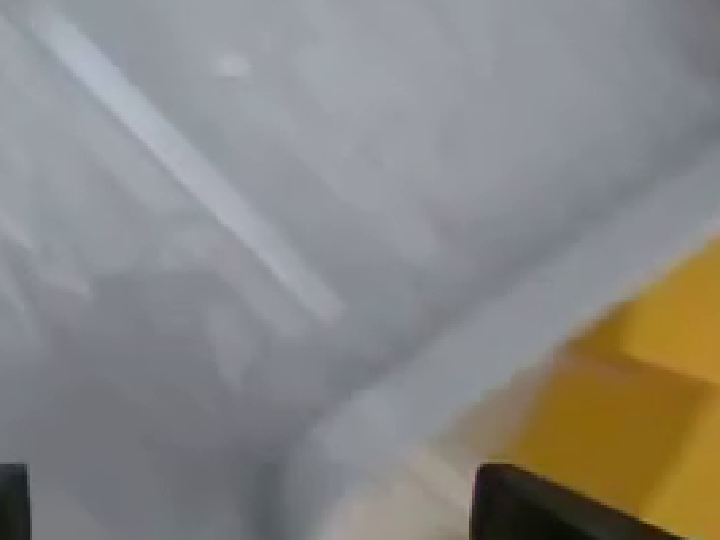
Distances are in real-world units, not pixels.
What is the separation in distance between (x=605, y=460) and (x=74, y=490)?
0.12 meters

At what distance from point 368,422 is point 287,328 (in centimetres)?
3.0

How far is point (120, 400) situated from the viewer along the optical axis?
0.677 ft

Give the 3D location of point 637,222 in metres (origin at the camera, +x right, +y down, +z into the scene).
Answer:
(0.063, -0.010, 0.226)

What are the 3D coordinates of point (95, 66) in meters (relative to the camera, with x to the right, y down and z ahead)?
(-0.064, -0.050, 0.211)

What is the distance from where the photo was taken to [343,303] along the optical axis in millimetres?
221

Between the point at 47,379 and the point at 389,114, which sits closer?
the point at 47,379

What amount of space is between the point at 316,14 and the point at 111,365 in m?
0.10

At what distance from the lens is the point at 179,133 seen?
0.703 ft

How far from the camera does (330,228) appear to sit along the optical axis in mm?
221

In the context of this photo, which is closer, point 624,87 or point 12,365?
point 12,365

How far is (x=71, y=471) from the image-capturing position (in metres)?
0.20

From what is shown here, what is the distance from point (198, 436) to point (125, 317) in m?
0.03

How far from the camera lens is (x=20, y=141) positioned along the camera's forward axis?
205mm

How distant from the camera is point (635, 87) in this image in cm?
24.1

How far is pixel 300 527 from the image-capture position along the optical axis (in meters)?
0.21

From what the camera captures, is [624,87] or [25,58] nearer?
[25,58]

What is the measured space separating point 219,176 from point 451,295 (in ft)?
0.21

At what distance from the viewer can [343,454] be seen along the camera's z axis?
21.0 cm

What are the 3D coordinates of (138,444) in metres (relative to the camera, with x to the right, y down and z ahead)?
(-0.054, 0.042, 0.207)

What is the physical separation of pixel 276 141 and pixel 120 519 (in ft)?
0.33
